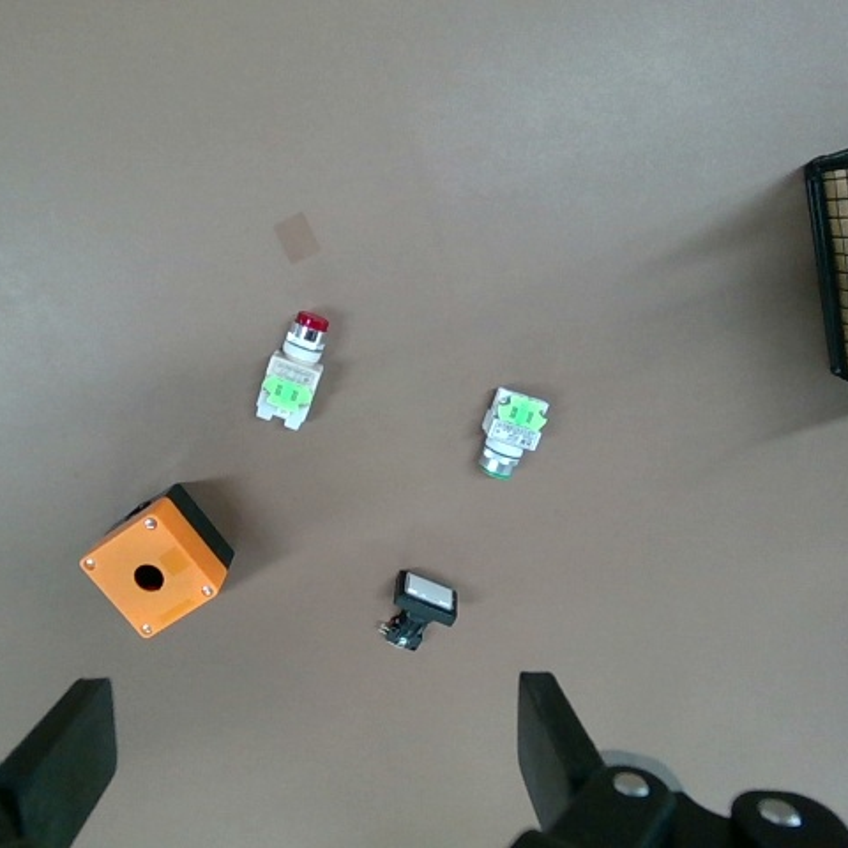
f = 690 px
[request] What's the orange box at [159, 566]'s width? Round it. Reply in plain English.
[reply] Roughly 9 centimetres.
